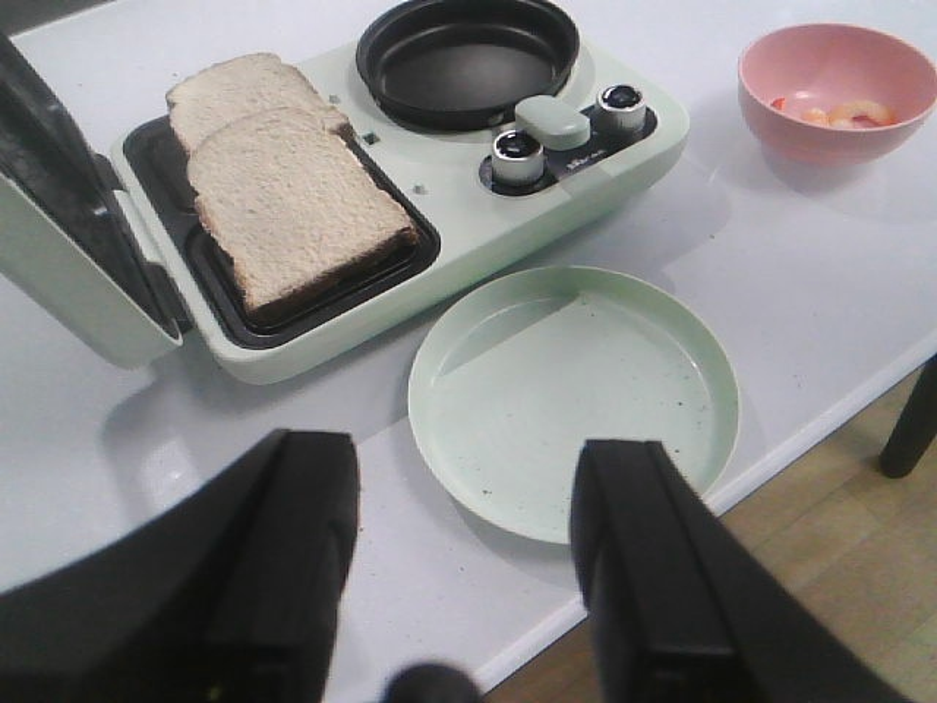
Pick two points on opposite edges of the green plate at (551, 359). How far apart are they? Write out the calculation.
Actual span: about 18.4 cm
Edges: (421, 450), (717, 345)
Span in pixels = sqrt((717 - 421)^2 + (450 - 345)^2) = 314 px
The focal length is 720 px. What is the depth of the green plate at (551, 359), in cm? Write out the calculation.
Depth = focal length * actual span / span in pixels = 720 * 18.4 / 314 = 42.2 cm
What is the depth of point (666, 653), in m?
0.072
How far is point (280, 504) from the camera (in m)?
0.095
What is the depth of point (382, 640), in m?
0.351
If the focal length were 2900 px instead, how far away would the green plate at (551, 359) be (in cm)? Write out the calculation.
Depth = focal length * actual span / span in pixels = 2900 * 18.4 / 314 = 169.9 cm
